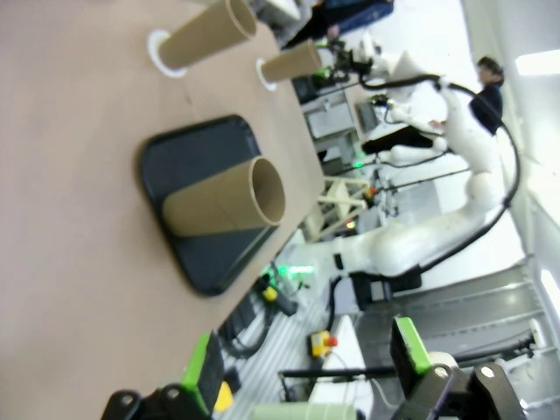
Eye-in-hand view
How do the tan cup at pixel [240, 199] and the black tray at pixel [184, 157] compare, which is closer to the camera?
The tan cup, by the look of it.
